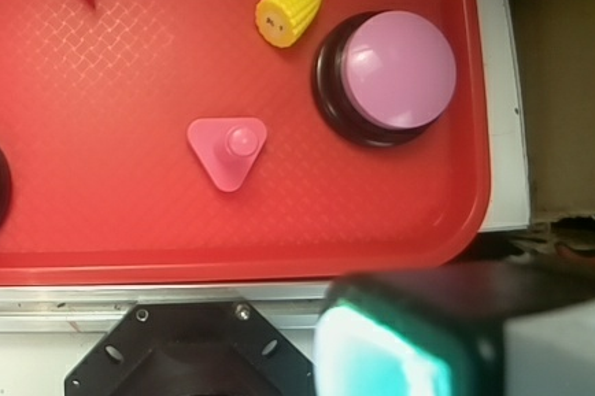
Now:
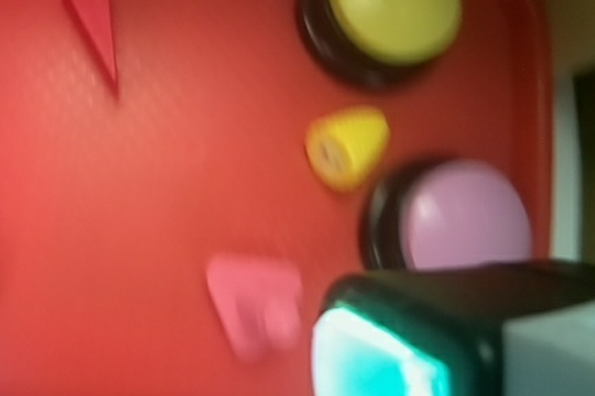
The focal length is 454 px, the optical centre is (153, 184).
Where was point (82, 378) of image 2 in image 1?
[100, 236]
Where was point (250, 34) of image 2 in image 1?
out of view
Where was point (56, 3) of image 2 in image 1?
out of view
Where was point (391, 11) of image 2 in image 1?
out of view
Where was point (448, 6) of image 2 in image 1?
out of view
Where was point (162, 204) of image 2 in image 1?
[144, 88]
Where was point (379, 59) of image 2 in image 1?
out of view
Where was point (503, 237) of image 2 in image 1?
[429, 65]
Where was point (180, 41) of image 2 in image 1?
out of view
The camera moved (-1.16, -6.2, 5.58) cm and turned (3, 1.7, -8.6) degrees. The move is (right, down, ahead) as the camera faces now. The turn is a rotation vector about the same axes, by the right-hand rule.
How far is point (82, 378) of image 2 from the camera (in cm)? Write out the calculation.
In image 1: (100, 236)
Lens distortion: small
Corrected for the turn = (100, 236) rotated by (-3, -1.7, 8.6) degrees = (77, 251)
Shift in y = 251 - 378 = -127 px
Pixels from centre = 251 - 184 = 67 px
Depth = (focal length * move down - pixels from centre * move ahead) / shift = (454 * (-6.2) - 67 * 5.58) / (-127) = (-2814.8 - 373.86) / (-127) = -3188.66 / (-127) = 25.1 cm
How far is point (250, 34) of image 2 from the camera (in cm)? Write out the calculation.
In image 1: out of view, so can't triangulate
Estimated depth ≈ 26.8 cm
